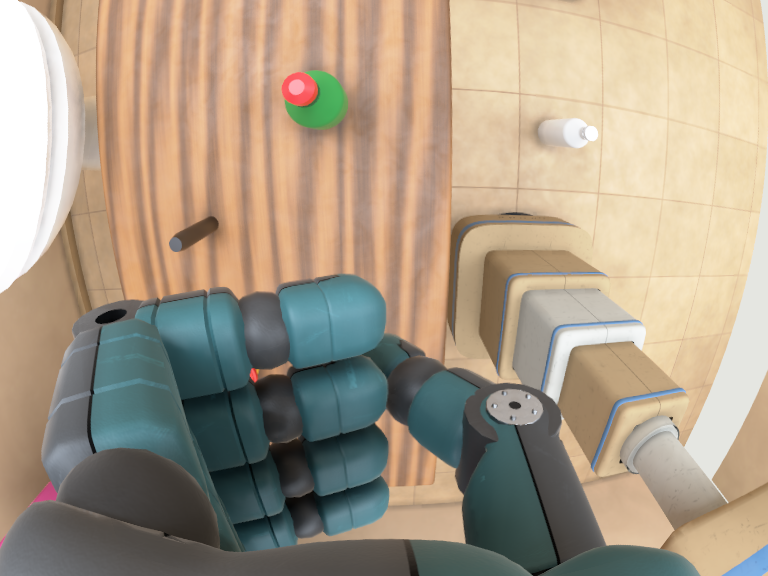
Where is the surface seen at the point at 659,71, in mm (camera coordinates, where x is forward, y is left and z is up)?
(1168, -1157, 910)

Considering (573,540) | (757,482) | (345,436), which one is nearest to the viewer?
(573,540)

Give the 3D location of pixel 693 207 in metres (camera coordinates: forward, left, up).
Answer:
(1.381, -1.437, 0.374)

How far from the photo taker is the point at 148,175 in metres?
0.54

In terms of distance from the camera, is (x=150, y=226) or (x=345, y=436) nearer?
(x=345, y=436)

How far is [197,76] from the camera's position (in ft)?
1.60

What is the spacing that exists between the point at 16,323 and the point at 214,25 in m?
1.43

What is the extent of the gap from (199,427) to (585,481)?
8.468 ft

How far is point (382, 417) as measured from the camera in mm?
716

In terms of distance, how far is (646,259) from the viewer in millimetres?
1472

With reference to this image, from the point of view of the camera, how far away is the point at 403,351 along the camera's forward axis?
0.501 feet

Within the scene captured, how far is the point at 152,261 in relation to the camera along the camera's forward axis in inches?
23.40

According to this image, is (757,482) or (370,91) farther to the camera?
(757,482)

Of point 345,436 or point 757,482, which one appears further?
point 757,482

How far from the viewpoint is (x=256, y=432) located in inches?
4.09

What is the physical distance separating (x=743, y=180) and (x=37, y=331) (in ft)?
11.00

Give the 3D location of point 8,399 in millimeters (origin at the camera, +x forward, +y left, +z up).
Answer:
(950, 1438, -427)

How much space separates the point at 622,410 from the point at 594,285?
1.678 feet

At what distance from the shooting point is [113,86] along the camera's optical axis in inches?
18.90

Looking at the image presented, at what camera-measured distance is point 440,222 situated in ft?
1.91

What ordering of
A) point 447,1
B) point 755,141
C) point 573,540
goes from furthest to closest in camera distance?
point 755,141 → point 447,1 → point 573,540

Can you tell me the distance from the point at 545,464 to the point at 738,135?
220.3 cm

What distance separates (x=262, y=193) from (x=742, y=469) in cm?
358.6
